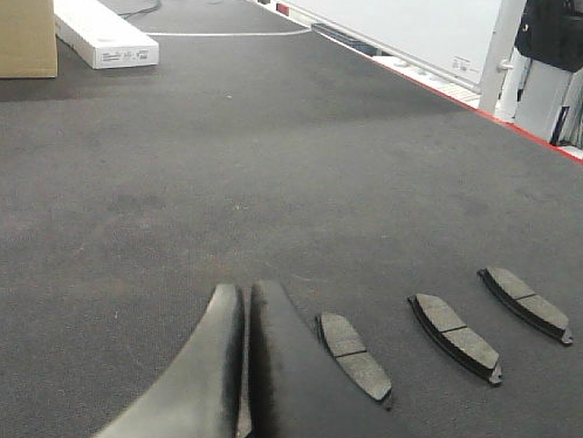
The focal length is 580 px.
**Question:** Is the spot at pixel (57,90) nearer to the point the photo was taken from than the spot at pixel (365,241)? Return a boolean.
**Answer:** False

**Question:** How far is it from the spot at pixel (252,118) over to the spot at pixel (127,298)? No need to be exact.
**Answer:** 521 millimeters

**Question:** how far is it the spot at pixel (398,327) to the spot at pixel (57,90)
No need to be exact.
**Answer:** 744 millimeters

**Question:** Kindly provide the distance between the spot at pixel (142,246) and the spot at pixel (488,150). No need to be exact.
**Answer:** 631 millimeters

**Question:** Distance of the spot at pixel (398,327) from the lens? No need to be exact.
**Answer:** 560 millimeters

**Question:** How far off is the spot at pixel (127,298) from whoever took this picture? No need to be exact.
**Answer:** 537 millimeters

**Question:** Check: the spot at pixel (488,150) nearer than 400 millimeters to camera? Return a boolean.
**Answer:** False

